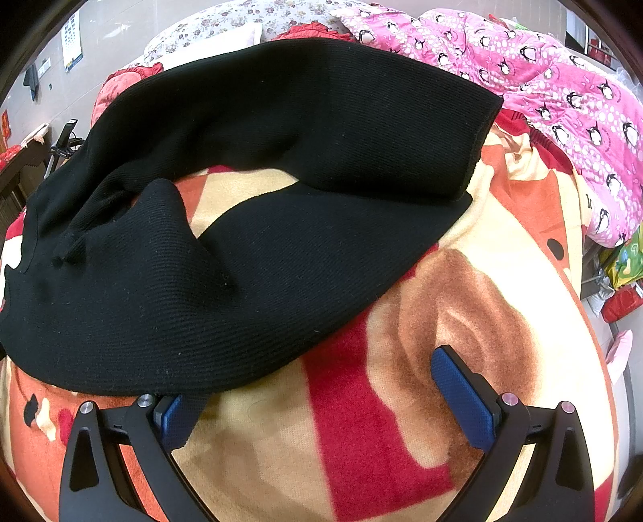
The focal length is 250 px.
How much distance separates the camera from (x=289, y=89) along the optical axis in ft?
0.44

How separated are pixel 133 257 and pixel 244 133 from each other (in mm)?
124

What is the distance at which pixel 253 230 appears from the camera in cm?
13.6

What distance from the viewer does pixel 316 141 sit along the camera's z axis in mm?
150

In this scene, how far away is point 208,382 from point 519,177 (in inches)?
15.48

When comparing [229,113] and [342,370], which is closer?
[342,370]

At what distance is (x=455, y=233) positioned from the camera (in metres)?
0.14

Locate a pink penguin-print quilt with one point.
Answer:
[563,100]

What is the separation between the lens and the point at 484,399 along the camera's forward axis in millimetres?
64

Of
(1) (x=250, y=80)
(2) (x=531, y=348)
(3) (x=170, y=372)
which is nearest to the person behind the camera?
(3) (x=170, y=372)

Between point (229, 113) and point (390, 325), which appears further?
point (229, 113)

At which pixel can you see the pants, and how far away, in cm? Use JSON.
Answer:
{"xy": [241, 261], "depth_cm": 12.3}

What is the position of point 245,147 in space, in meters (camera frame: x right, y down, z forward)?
(-0.061, -0.098, 0.164)

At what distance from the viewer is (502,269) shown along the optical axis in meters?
0.12

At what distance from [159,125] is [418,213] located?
0.676 ft

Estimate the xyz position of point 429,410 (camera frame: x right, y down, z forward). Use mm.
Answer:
(46, 60, 92)

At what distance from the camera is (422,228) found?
13.7 cm

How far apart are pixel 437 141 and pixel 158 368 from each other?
0.557 ft

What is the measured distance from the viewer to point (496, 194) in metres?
0.16
